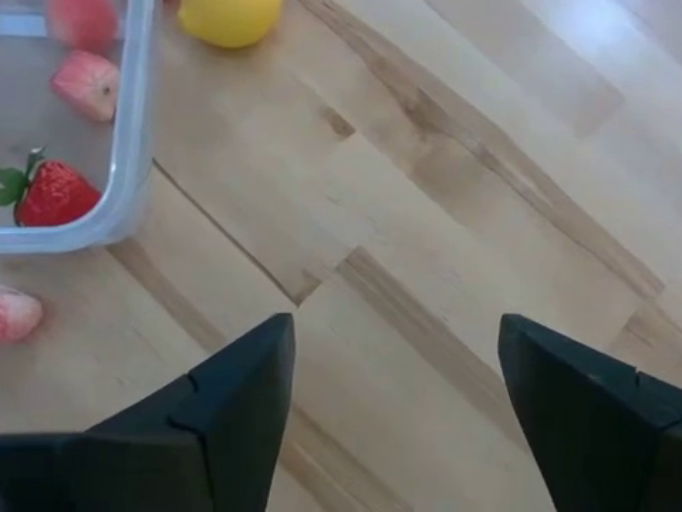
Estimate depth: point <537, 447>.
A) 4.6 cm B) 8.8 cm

B

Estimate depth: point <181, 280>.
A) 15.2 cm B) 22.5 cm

B

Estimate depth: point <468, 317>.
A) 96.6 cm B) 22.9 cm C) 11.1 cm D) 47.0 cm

B

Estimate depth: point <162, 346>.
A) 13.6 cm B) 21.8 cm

B

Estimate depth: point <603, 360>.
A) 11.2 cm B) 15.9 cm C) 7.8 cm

C

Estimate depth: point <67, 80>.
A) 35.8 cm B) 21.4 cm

B

